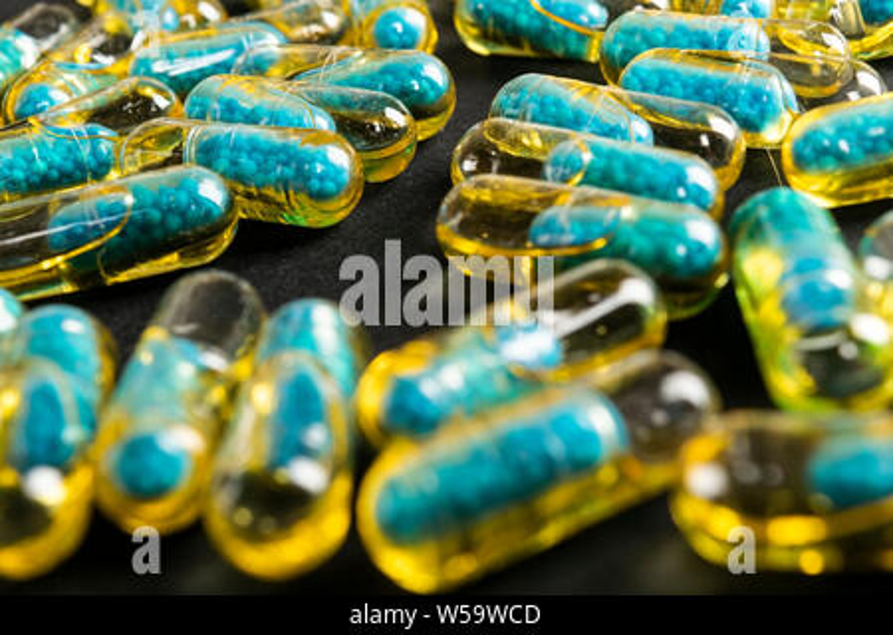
At full length, the gelatin capsule at (x=528, y=471) measures close to 0.018 m.
The gelatin capsule at (x=528, y=471) measures 0.006 m across.
